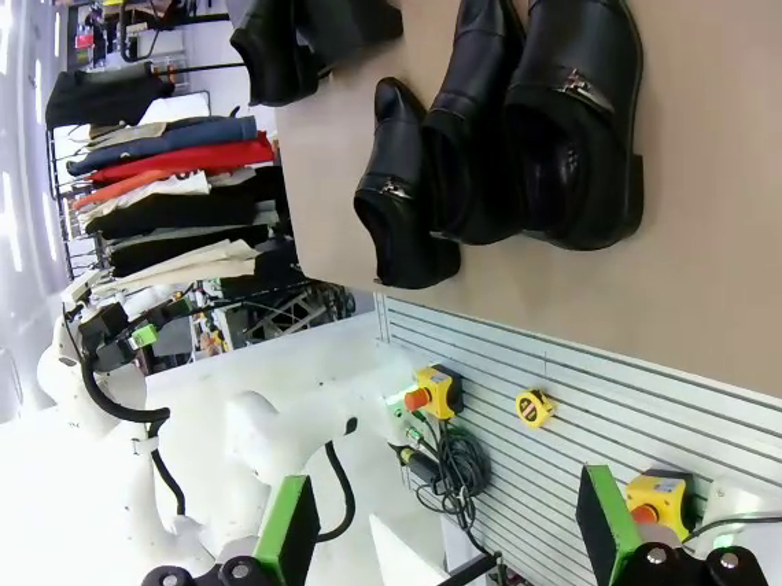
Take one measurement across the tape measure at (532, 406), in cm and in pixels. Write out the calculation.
Real span: about 6.1 cm
Edges: (519, 393), (547, 421)
Apparent span = sqrt((547 - 519)^2 + (421 - 393)^2) = 40 px
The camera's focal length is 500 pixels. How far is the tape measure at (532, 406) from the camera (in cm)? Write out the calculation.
Depth = focal length * real span / apparent span = 500 * 6.1 / 40 = 76.2 cm
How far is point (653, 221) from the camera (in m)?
0.378
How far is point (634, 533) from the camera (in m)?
0.104
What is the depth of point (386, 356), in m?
1.094
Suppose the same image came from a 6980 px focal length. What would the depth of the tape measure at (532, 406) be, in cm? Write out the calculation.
Depth = focal length * real span / apparent span = 6980 * 6.1 / 40 = 1064.5 cm
